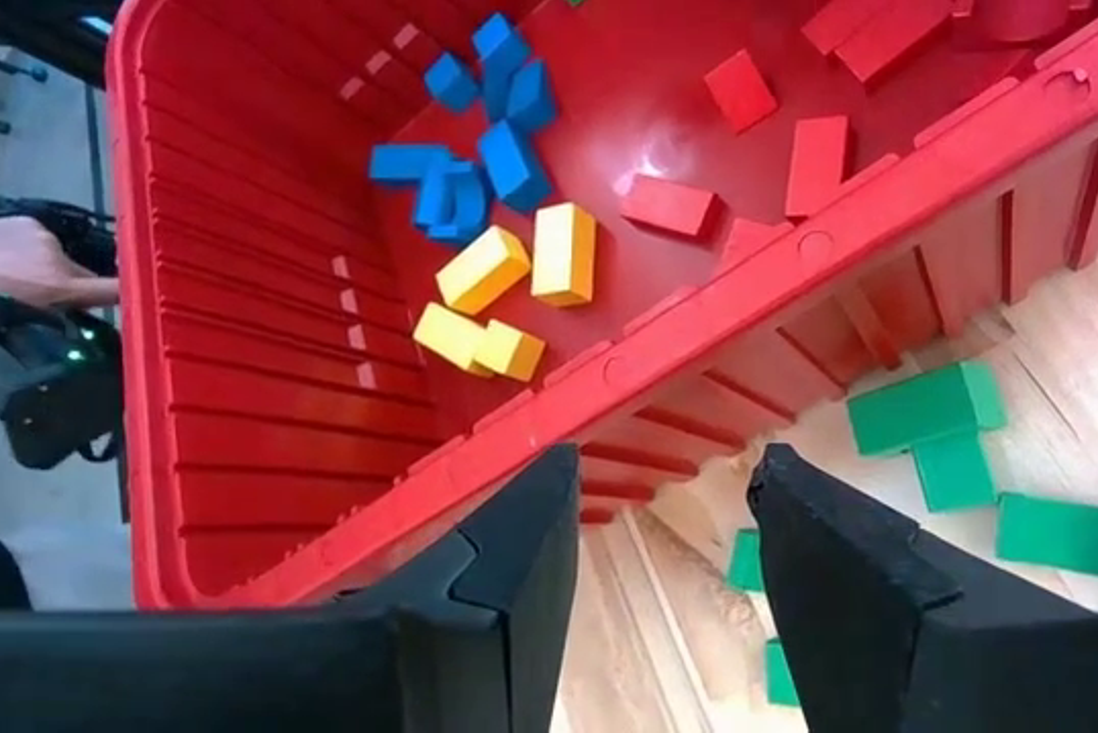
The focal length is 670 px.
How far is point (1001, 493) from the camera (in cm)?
30.5
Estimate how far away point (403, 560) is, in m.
0.250
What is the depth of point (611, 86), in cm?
48.1
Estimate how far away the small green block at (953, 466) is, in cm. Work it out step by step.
True span ≈ 3.3 cm
Endpoints: (946, 437), (963, 508)
Span in pixels = √((963 − 946)² + (508 − 437)²) = 73 px
Depth = focal length × true span ÷ span in pixels = 670 × 3.3 ÷ 73 = 30.3 cm
